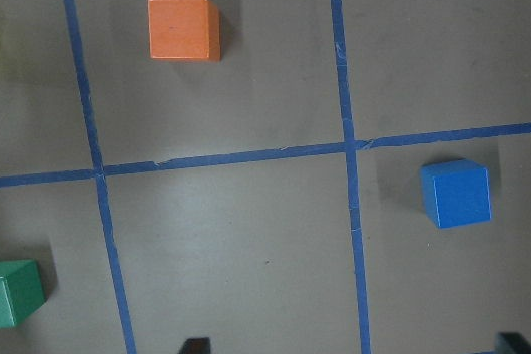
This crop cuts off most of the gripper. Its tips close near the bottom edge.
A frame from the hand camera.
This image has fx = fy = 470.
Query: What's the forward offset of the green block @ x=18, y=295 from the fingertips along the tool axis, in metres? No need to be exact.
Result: About 0.27 metres, forward only.
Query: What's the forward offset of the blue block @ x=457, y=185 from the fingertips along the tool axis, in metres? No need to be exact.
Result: About 0.25 metres, forward only.
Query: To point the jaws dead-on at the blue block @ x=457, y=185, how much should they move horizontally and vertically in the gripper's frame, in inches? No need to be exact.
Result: Aligning the claw with the blue block @ x=457, y=185 in the gripper's own frame takes 4 inches right and 1 inch up.
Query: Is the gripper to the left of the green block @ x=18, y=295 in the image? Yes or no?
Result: no
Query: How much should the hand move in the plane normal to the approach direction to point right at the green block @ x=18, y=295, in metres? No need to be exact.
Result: It's 0.29 metres left and 0.08 metres down in the gripper's frame.
